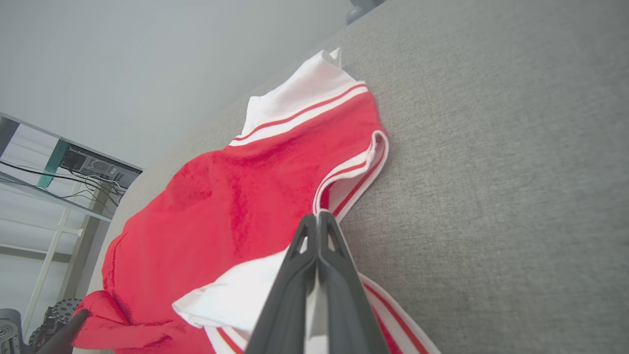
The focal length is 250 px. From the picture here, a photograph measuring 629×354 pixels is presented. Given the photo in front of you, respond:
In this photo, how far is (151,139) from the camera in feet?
2.740

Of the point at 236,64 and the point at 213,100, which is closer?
the point at 236,64

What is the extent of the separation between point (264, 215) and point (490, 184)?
146mm

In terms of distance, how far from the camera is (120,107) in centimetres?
71.4

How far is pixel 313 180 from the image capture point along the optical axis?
0.176 meters

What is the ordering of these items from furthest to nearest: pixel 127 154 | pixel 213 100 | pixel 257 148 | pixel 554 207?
pixel 127 154 > pixel 213 100 > pixel 257 148 > pixel 554 207

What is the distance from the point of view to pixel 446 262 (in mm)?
110

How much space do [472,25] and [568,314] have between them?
0.172m

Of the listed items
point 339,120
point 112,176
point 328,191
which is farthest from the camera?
point 112,176

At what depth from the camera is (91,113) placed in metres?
0.730

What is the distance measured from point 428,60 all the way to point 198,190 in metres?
0.241

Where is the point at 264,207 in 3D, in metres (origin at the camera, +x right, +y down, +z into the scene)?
(-0.040, 0.025, 0.195)

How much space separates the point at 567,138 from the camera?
0.343 ft

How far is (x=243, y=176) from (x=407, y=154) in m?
0.142

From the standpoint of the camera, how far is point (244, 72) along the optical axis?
0.623m

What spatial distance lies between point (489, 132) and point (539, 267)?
6.7cm

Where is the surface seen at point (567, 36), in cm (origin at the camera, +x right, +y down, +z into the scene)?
(12.9, -7.2, 12.5)

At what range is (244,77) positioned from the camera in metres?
0.633

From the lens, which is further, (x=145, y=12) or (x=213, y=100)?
(x=213, y=100)

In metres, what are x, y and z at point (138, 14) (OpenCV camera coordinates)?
(-0.353, -0.326, 0.504)

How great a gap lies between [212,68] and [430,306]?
668mm

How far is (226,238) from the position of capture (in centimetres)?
20.5
